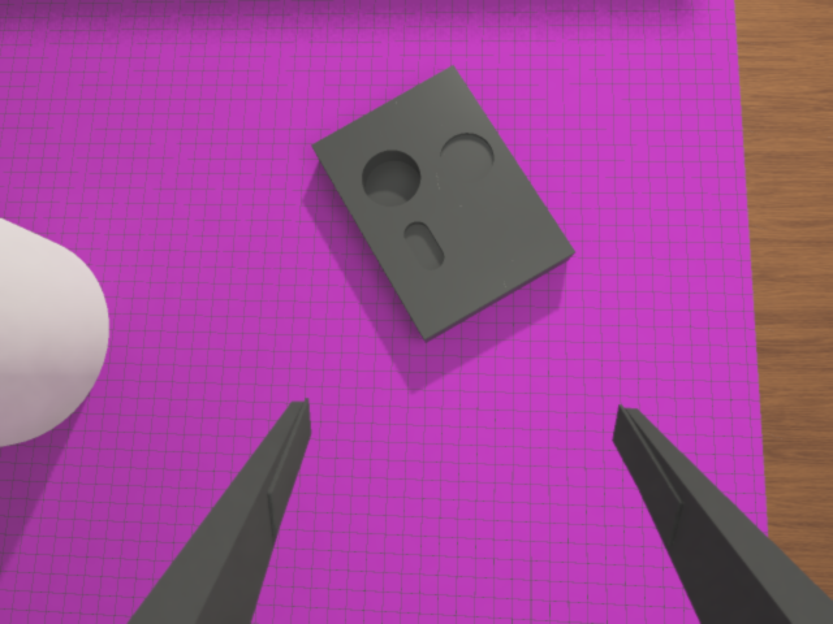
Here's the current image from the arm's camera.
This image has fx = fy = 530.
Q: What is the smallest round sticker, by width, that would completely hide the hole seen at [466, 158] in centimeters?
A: Approximately 4 cm
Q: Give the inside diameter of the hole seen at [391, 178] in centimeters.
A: Approximately 4 cm
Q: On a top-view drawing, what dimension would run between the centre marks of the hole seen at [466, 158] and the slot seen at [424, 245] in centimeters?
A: Approximately 7 cm
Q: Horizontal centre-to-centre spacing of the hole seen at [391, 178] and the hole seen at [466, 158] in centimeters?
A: Approximately 6 cm
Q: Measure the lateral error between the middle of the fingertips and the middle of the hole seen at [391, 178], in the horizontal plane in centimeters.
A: Approximately 17 cm
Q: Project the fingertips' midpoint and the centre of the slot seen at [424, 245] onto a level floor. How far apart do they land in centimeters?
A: Approximately 11 cm
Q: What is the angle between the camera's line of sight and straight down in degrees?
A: Approximately 9 deg
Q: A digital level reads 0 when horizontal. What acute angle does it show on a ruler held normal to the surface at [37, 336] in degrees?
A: Approximately 2 deg
